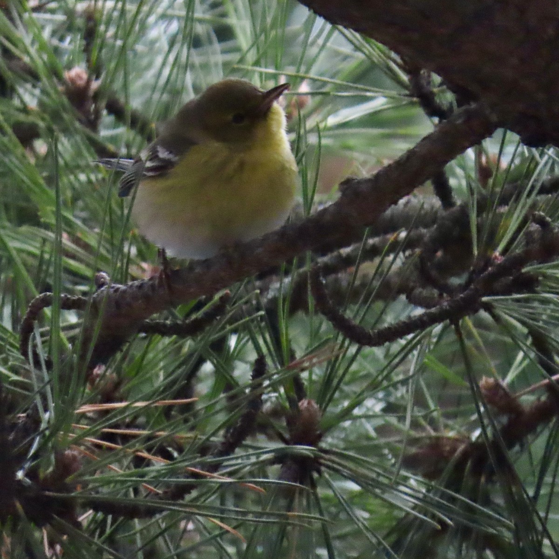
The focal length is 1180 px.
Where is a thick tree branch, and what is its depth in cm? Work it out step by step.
Pixel: (286, 239)
Opposite edges: (85, 340), (495, 125)
Apparent span = sqrt((495 - 85)**2 + (340 - 125)**2) = 463 px
Actual span ~ 14.5 cm
Distance from the camera = focal length * actual span / apparent span = 1180 * 14.5 / 463 = 37.0 cm
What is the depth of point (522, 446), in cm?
43.2
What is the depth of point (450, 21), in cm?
32.1
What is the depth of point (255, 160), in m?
0.51
